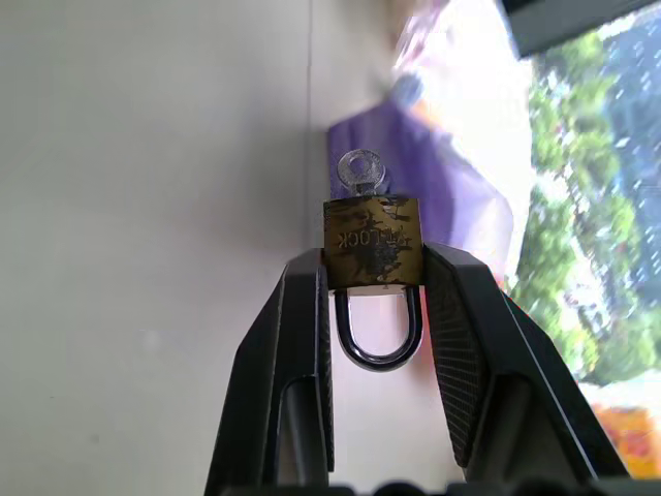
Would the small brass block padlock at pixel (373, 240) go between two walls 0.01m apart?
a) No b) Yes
a)
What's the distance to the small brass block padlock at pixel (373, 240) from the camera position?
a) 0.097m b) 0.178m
a)
